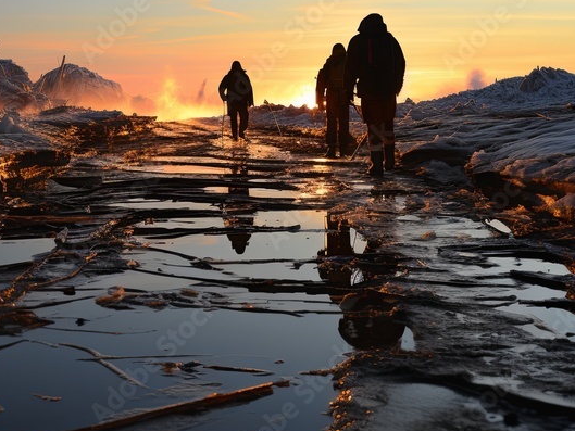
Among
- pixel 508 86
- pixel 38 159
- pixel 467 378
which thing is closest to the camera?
pixel 467 378

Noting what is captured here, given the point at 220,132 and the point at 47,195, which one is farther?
the point at 220,132

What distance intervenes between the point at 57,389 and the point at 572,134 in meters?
8.10

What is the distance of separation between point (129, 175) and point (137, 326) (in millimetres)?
7296

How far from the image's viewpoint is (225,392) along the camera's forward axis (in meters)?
2.90

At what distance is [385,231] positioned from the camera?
6.46 metres

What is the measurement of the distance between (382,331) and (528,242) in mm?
2623

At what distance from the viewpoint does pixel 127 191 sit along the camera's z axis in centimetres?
909

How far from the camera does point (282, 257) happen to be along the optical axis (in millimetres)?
5457

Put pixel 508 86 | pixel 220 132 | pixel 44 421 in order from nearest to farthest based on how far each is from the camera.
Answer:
pixel 44 421 < pixel 220 132 < pixel 508 86

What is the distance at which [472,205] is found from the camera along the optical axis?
8.11 m

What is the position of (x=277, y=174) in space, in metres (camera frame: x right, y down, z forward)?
(-0.13, -0.54, 11.34)

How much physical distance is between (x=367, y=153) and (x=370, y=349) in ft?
39.2

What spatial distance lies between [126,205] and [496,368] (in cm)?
529

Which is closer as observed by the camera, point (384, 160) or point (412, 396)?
point (412, 396)

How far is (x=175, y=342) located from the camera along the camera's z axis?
11.5ft

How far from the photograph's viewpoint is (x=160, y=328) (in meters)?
3.71

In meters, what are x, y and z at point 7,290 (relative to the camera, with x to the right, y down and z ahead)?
(-1.43, 0.39, 4.34)

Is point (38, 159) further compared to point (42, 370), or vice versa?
point (38, 159)

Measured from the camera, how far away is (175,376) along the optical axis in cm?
306

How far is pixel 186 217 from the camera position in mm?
7244

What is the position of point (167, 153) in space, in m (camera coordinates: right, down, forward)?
(-2.18, -1.13, 15.65)

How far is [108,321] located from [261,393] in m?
1.15
